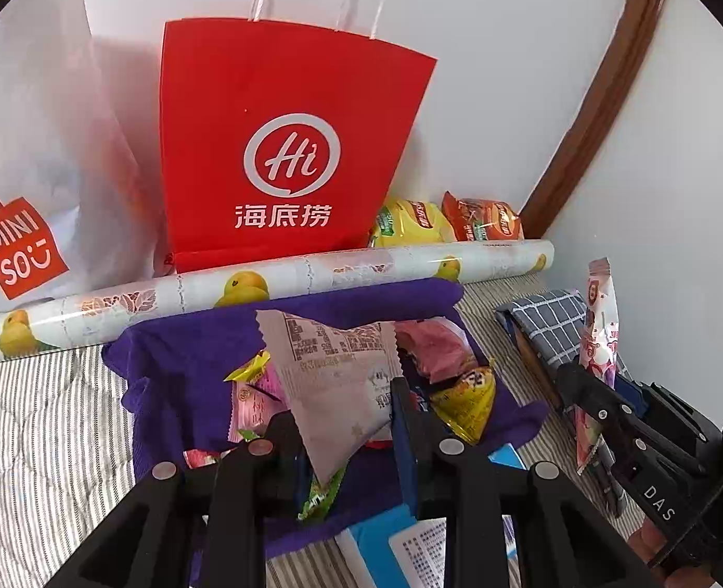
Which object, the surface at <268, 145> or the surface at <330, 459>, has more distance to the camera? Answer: The surface at <268, 145>
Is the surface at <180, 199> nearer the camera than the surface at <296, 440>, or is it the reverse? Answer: The surface at <296, 440>
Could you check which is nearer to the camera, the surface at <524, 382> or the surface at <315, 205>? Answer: The surface at <315, 205>
